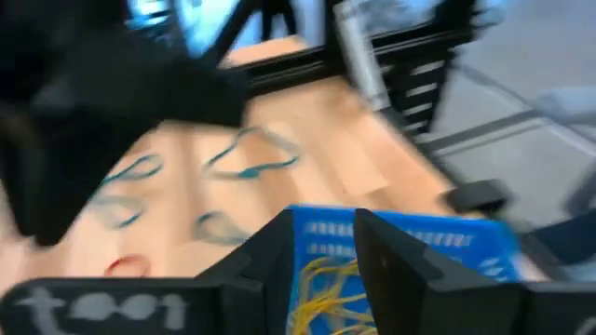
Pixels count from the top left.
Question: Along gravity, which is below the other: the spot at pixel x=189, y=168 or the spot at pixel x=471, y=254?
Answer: spot at pixel x=189, y=168

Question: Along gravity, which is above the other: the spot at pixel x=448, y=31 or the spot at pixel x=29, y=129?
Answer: spot at pixel x=29, y=129

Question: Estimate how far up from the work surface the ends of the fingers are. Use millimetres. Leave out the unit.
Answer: 144

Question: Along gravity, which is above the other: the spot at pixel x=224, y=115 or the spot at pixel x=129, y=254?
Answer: spot at pixel x=224, y=115

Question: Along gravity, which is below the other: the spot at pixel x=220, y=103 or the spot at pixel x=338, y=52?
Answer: spot at pixel x=338, y=52

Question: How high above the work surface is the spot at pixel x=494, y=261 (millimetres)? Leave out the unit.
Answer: 43

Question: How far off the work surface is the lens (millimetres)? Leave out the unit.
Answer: 235

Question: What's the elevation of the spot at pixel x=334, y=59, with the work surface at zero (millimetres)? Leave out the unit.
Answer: 28

